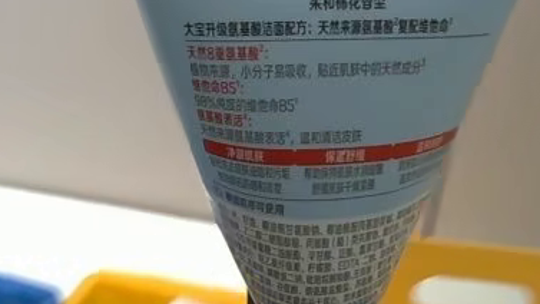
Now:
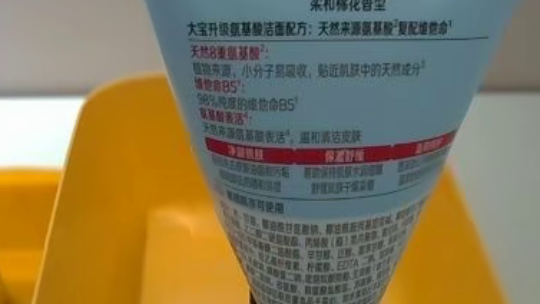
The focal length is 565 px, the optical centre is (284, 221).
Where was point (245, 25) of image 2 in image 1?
moved
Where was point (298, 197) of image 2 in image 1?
moved
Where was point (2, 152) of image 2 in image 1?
[211, 272]
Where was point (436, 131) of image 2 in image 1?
on the gripper
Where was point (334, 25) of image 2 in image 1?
moved
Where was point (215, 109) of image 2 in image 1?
on the gripper
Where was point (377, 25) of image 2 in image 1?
moved
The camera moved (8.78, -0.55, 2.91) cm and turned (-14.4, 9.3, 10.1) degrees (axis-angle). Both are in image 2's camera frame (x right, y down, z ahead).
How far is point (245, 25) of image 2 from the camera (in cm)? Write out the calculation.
Same point in image 1: it moved, so can't triangulate
Estimated depth ≈ 8.7 cm
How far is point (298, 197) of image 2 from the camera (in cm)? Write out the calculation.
Same point in image 1: it moved, so can't triangulate
Estimated depth ≈ 10.6 cm
